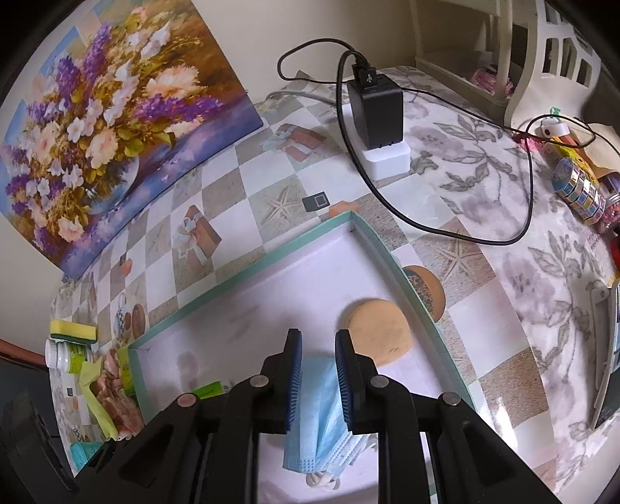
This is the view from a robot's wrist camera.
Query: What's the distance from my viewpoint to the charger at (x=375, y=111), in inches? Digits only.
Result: 6.4
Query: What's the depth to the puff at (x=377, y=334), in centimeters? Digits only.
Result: 16.1
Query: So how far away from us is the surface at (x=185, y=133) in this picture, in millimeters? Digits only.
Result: 280
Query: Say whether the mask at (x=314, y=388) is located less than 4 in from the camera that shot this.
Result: No
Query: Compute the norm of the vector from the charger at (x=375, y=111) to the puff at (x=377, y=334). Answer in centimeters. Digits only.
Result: 17.9
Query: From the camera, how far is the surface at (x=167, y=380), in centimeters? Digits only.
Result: 21.2
